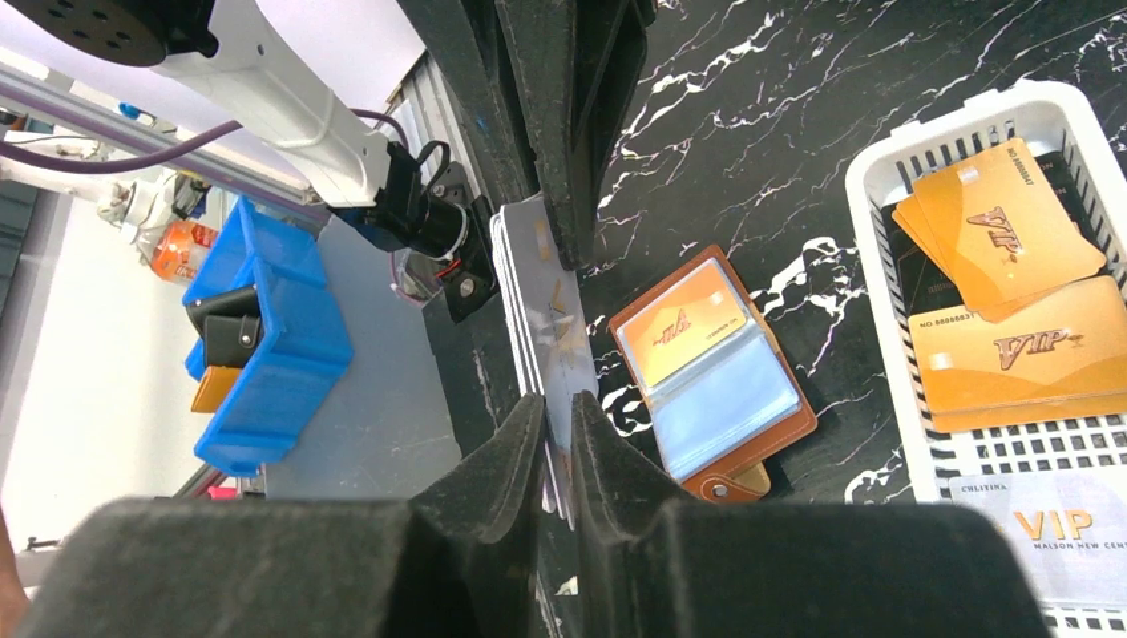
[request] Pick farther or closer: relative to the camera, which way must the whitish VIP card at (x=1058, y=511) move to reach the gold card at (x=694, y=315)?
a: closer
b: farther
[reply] b: farther
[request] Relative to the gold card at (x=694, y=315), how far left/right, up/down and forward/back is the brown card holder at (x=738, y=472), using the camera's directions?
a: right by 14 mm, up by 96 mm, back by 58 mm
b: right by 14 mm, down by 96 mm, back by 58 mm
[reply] b: right by 14 mm, down by 96 mm, back by 58 mm
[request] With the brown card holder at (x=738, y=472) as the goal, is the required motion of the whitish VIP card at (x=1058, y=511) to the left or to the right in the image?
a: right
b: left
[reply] b: left
